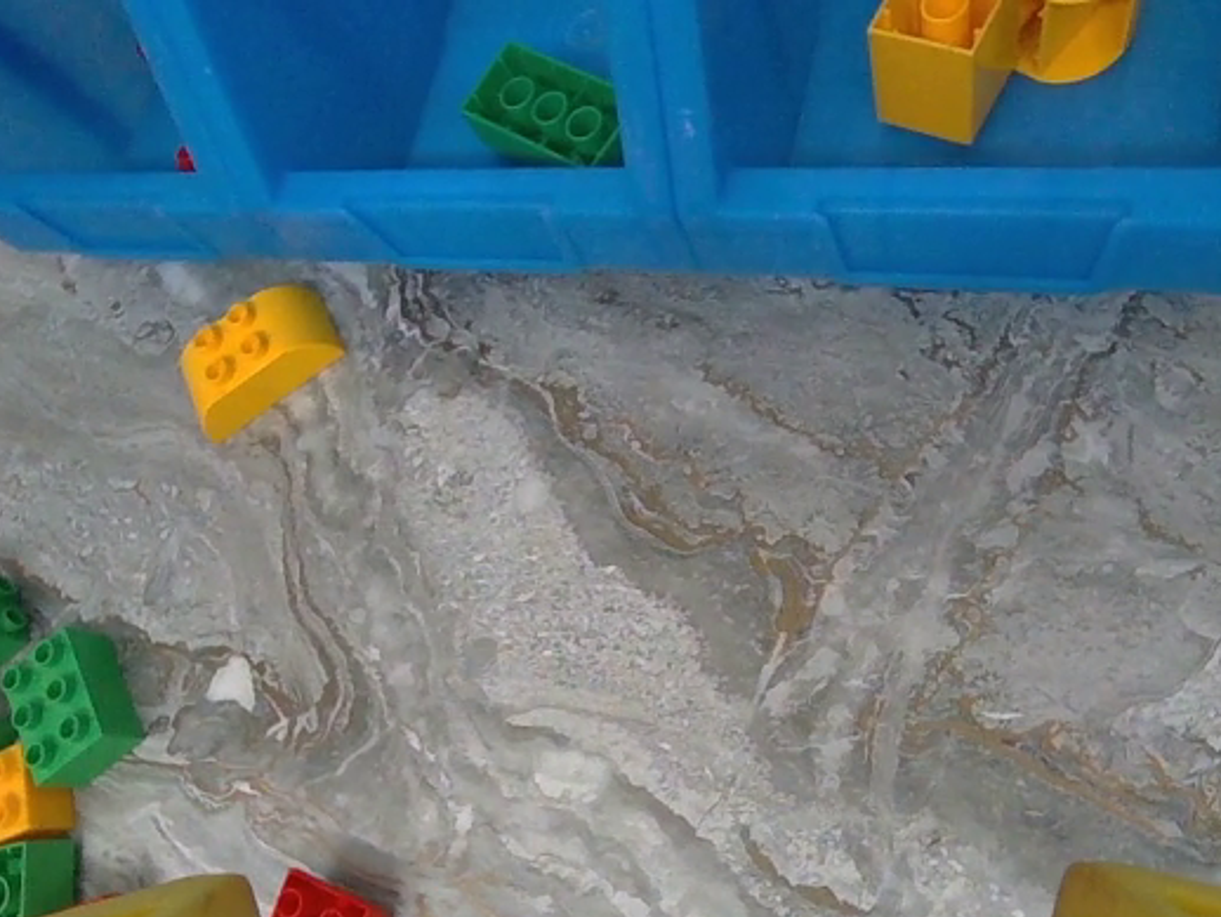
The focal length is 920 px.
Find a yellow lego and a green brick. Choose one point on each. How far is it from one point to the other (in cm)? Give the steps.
Yellow lego: pixel (272, 342), depth ~ 33.4 cm
Green brick: pixel (76, 724), depth ~ 31.2 cm
Offset across the image ~ 14.8 cm
Depth offset = 33.4 - 31.2 = 2.2 cm
Straight-line distance = sqrt(offset across the image**2 + depth offset**2) = sqrt(14.8**2 + 2.2**2) = 15.0 cm
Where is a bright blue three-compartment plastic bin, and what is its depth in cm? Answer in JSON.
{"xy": [1189, 201], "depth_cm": 20.9}
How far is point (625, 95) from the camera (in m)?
0.23
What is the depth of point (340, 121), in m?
0.32
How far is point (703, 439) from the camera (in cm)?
29.4
